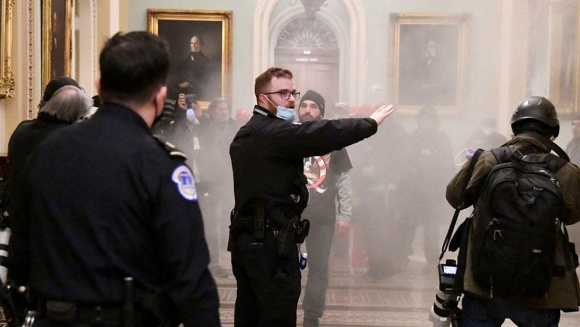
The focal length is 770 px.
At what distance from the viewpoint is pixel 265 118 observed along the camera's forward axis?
331cm

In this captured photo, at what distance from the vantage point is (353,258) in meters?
7.04

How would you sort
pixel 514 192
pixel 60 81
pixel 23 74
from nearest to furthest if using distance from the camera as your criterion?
pixel 514 192 → pixel 60 81 → pixel 23 74

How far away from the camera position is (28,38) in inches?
272

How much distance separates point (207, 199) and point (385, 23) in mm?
5180

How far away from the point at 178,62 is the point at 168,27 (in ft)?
1.76

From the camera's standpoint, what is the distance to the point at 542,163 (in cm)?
286

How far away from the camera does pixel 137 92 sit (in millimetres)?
1811

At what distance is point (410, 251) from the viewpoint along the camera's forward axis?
7.07 metres

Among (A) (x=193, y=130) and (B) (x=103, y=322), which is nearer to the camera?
(B) (x=103, y=322)

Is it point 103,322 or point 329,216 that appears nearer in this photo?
point 103,322

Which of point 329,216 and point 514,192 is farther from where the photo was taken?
point 329,216

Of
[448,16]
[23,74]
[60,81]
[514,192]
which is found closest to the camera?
[514,192]

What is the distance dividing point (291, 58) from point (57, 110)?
9133mm

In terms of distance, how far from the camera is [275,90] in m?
3.39

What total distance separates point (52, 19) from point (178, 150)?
6.33 m

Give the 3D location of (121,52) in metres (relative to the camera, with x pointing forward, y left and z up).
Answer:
(1.77, 0.39, 0.25)

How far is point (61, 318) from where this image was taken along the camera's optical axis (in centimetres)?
173

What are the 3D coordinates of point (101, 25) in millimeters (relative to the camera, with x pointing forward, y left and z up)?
(10273, 2508, 1835)

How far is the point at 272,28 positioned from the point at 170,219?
10.6 metres

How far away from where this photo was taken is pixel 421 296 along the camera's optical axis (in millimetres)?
5762

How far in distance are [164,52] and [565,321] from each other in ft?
13.4

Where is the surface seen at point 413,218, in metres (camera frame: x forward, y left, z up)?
(7.16, -1.14, -0.51)
